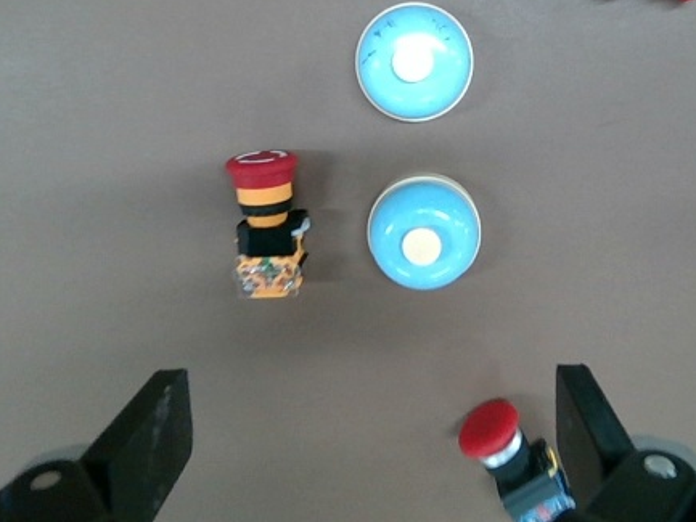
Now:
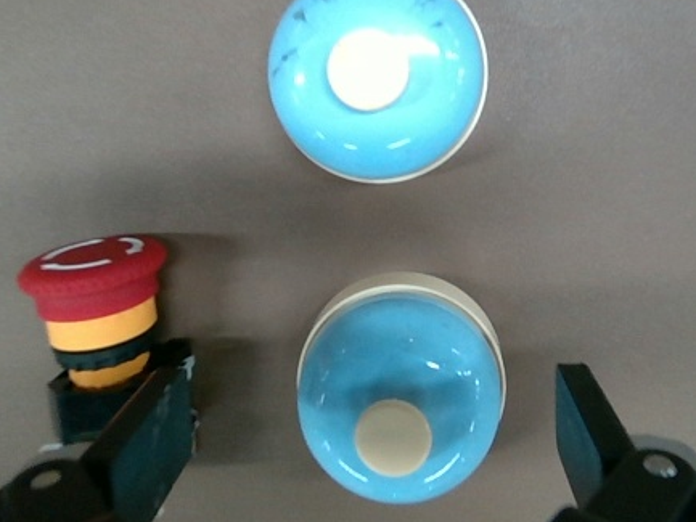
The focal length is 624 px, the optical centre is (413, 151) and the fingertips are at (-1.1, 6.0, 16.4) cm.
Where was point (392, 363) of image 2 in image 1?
[421, 212]
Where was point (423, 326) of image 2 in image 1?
[437, 196]
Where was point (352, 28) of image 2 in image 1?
[405, 40]
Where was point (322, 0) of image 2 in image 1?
[388, 26]
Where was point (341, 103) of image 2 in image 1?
[398, 78]
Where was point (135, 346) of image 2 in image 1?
[282, 206]
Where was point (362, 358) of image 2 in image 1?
[406, 209]
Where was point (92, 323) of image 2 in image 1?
[261, 191]
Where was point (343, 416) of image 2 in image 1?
[395, 237]
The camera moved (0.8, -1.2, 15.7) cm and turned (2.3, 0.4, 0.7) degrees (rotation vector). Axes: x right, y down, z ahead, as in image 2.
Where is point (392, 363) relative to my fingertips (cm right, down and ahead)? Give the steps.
Match in image 1: (421, 212)
Lens distortion: small
Without the rotation = (421, 212) rotated by (-2.3, -0.4, -0.7) degrees = (418, 237)
Shift in y = 237 - 363 = -126 px
Pixels from centre = 237 - 151 = 86 px
Depth = (focal length · move down - pixels from centre · move ahead) / shift = (624 · (-1.2) - 86 · 15.7) / (-126) = (-748.8 - 1350.2) / (-126) = -2099 / (-126) = 16.7 cm
Right of the camera = (x - centre x) · depth / focal length = (392 - 413) · 16.7 / 624 = -0.6 cm
Down from the camera = (y - centre y) · depth / focal length = (363 - 151) · 16.7 / 624 = 5.7 cm
Offset = (right, down, depth) - fingertips = (-0.6, 5.7, 16.7) - (-1.1, 6.0, 16.4) = (0.5, -0.3, 0.3) cm
If I closed now, would that point be between the fingertips? yes
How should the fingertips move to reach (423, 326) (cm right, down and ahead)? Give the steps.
Match in image 1: (437, 196)
Lens distortion: small
Without the rotation = (437, 196) rotated by (-2.3, -0.4, -0.7) degrees = (433, 221)
Shift in y = 221 - 326 = -105 px
Pixels from centre = 221 - 151 = 70 px
Depth = (focal length · move down - pixels from centre · move ahead) / shift = (624 · (-1.2) - 70 · 15.7) / (-105) = (-748.8 - 1099) / (-105) = -1847.8 / (-105) = 17.6 cm
Right of the camera = (x - centre x) · depth / focal length = (423 - 413) · 17.6 / 624 = 0.3 cm
Down from the camera = (y - centre y) · depth / focal length = (326 - 151) · 17.6 / 624 = 4.9 cm
Offset = (right, down, depth) - fingertips = (0.3, 4.9, 17.6) - (-1.1, 6.0, 16.4) = (1.4, -1.1, 1.2) cm
If I closed now, would that point be between the fingertips? maybe
